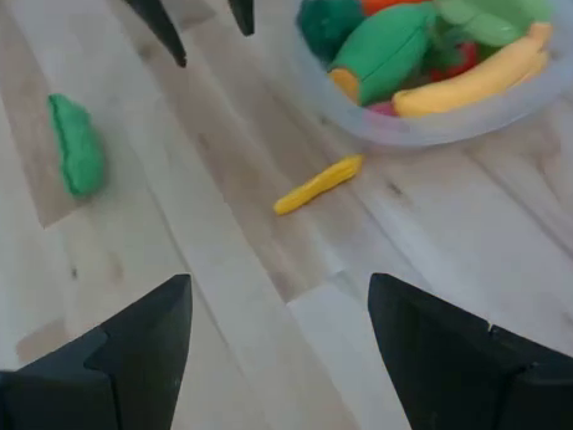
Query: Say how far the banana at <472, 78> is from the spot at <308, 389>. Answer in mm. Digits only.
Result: 212
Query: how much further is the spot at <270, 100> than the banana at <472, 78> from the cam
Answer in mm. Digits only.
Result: 61
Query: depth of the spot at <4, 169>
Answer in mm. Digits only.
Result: 323
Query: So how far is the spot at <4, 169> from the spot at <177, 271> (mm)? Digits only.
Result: 192
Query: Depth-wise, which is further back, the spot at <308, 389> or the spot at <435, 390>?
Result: spot at <308, 389>
